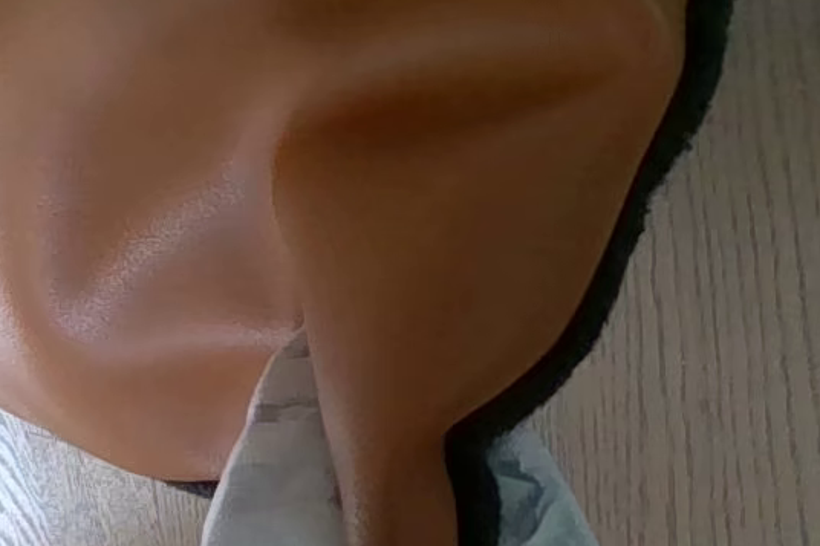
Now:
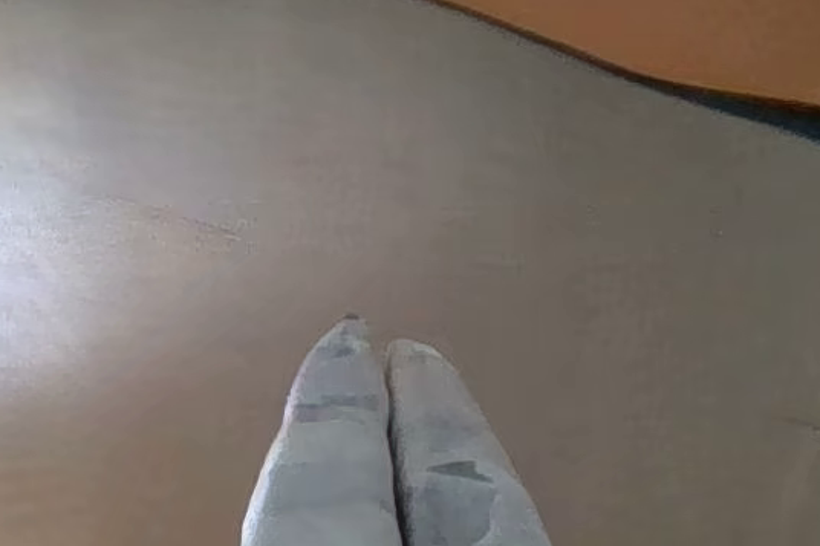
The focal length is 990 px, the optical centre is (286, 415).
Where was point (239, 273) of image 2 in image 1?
[164, 497]
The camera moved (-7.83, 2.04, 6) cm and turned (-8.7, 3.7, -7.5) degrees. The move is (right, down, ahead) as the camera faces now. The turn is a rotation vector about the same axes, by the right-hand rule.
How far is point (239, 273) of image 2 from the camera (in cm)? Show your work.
In image 1: (164, 497)
Lens distortion: small
Without the rotation = (164, 497) rotated by (8.7, -3.7, 7.5) degrees = (99, 326)
Parallax in x = 99 - 239 = -140 px
Pixels from centre = 99 - 286 = -187 px
Depth = (focal length * move right - pixels from centre * move ahead) / parallax = (990 * (-7.83) - (-187) * 6) / (-140) = (-7751.7 - (-1122)) / (-140) = -6629.7 / (-140) = 47.4 cm
